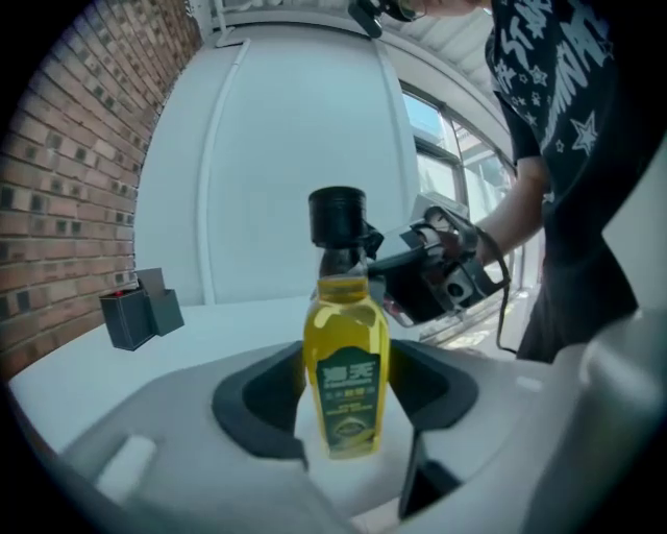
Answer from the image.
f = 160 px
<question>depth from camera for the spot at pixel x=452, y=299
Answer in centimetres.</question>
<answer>14.6 centimetres</answer>
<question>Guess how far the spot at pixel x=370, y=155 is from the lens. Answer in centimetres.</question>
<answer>62.9 centimetres</answer>
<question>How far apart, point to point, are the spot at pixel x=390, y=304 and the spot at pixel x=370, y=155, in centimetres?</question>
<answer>72.2 centimetres</answer>
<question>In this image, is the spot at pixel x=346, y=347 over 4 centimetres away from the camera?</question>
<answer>Yes</answer>
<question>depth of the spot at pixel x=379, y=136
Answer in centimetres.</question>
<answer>63.3 centimetres</answer>
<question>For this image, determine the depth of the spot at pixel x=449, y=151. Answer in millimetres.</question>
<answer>1004 millimetres</answer>
